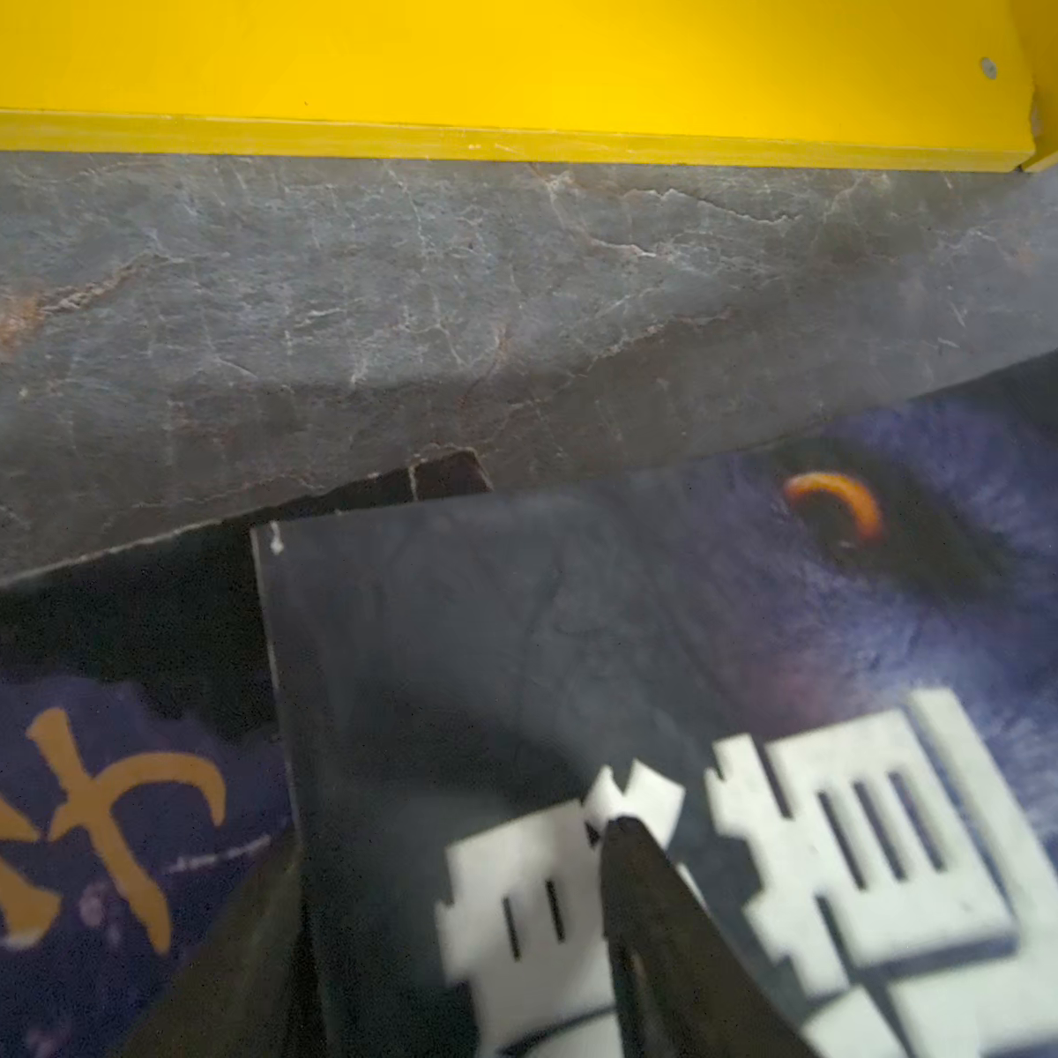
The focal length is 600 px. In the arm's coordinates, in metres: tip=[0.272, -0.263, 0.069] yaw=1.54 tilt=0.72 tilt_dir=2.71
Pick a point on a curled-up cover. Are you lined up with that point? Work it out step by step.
Curled-up cover: pixel (906, 648)
Going straight down, the gripper lands at: (444, 865)
Error right in the picture ≈ 0.082 m
Error up in the picture ≈ 0.032 m
Picture right, in the arm's axes = (cos(yaw), sin(yaw)) = (cos(1.54), sin(1.54)) = (0.031, 1.000)
Picture up, in the arm's axes = (-sin(yaw), cos(yaw)) = (-1.000, 0.031)
Move = error right · picture right + error up · picture up = 0.082 · (0.031, 1.000) + 0.032 · (-1.000, 0.031) = (-0.029, 0.083) m
Goal = tip + move = (0.272, -0.263) + (-0.029, 0.083) = (0.243, -0.180) m
Length of the move = √((-0.029)² + 0.083²) = 0.088 m
Lined up (within 0.02 m)? 0.088 ≥ 0.02, so no
